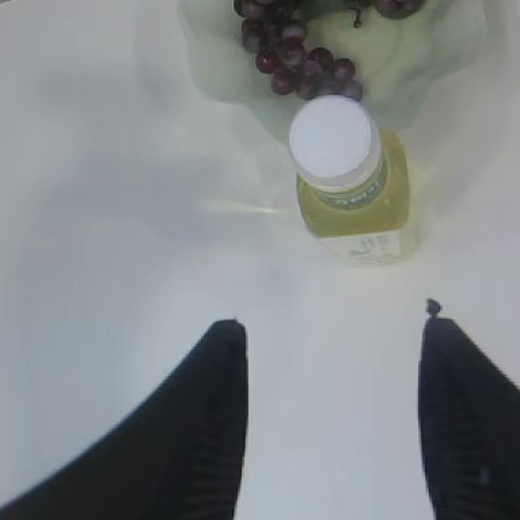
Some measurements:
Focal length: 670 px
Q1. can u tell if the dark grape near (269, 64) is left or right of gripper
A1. left

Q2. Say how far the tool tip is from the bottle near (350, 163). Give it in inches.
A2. about 6.7 in

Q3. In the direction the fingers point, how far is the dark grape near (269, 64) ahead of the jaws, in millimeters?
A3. about 399 mm

